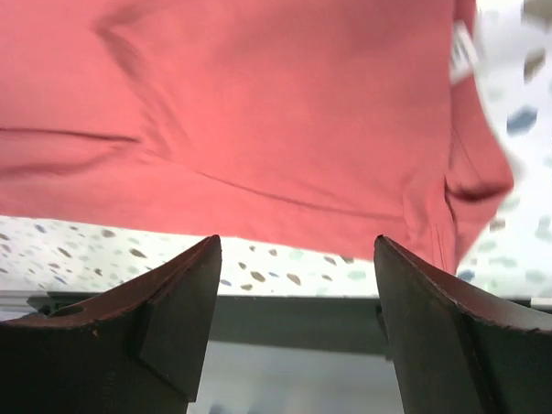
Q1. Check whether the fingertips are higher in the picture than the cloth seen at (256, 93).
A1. no

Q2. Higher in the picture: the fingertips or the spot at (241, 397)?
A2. the fingertips

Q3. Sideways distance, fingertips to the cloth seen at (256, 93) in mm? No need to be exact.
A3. 26 millimeters left

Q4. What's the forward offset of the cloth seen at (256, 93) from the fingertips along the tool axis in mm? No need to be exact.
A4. 112 millimeters

